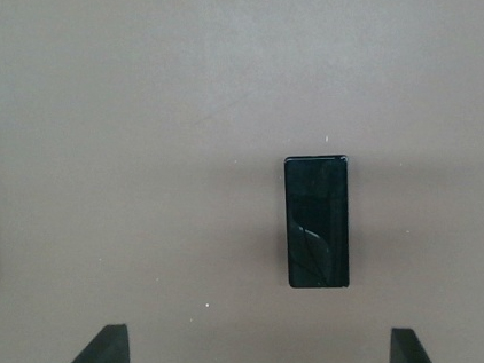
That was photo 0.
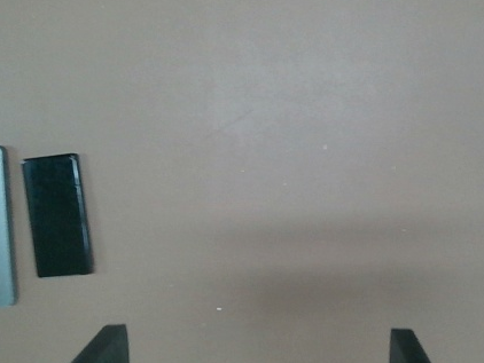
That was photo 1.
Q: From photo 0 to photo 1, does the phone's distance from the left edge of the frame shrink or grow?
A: shrink
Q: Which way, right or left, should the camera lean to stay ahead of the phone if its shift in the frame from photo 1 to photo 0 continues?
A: right
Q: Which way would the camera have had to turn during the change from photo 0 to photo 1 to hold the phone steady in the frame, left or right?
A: left
